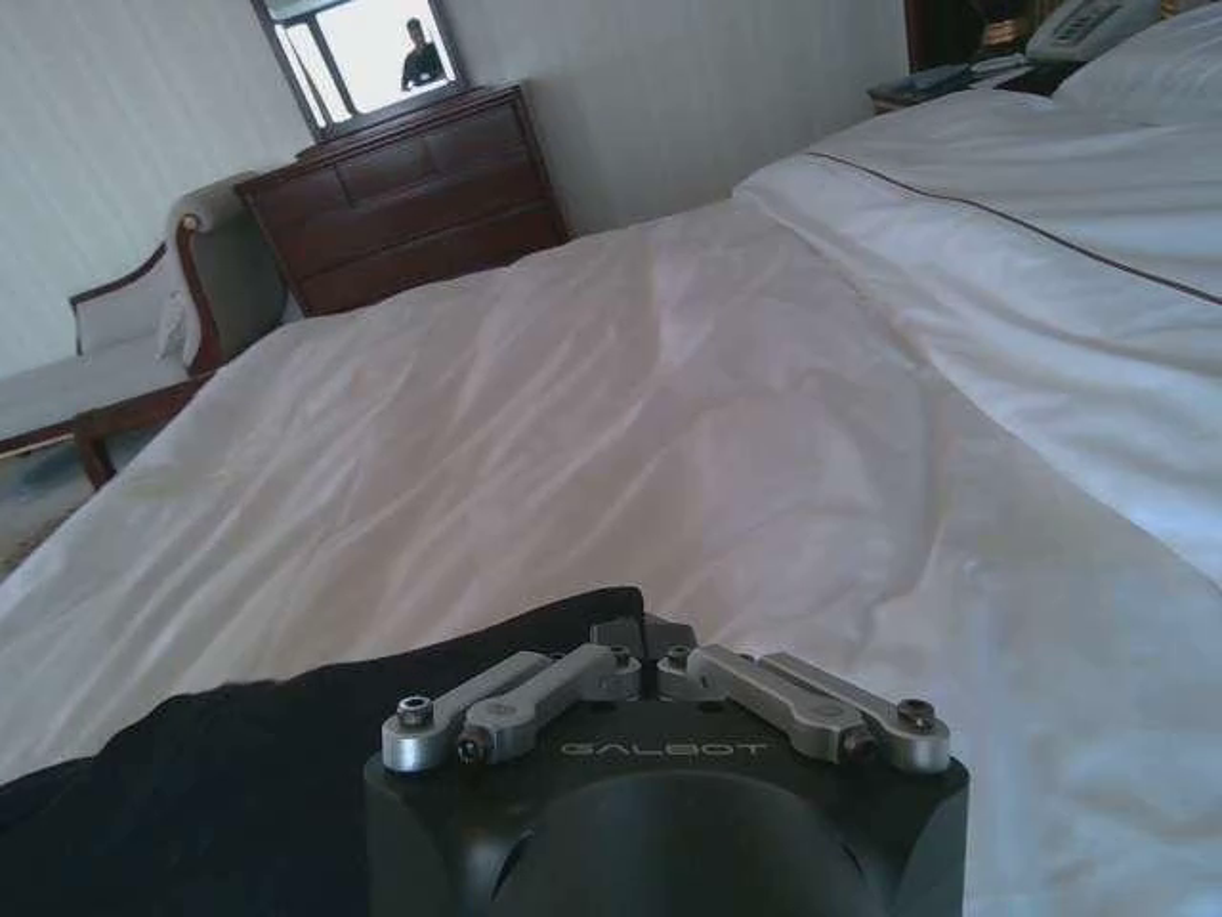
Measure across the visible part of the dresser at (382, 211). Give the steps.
Real size ≈ 110.7 cm
Edge pixels: (270, 250), (541, 156)
Size in the image = √((541 - 270)² + (250 - 156)²) = 287 px
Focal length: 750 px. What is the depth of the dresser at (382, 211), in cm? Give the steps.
Distance = focal length · real size / size in the image = 750 · 110.7 / 287 = 289.3 cm
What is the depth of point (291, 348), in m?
1.431
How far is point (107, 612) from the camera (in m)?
0.767
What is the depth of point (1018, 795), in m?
0.347
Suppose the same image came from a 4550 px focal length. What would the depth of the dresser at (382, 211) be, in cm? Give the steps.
Distance = focal length · real size / size in the image = 4550 · 110.7 / 287 = 1755.0 cm
